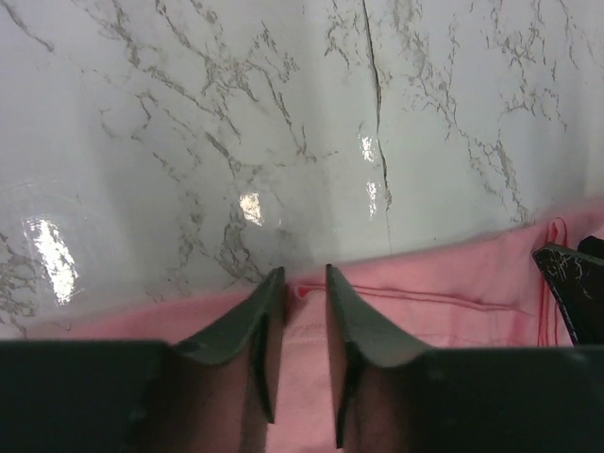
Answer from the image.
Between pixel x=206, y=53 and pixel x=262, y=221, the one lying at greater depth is pixel x=262, y=221.
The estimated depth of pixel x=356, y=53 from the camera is 6 inches.
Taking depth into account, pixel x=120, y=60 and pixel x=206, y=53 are 1 inch apart.
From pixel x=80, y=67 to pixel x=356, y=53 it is 4 inches.
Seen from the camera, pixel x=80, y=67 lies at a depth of 4 inches.
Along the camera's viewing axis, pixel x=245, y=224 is 6 inches out.
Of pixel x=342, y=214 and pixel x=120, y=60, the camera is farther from pixel x=342, y=214.
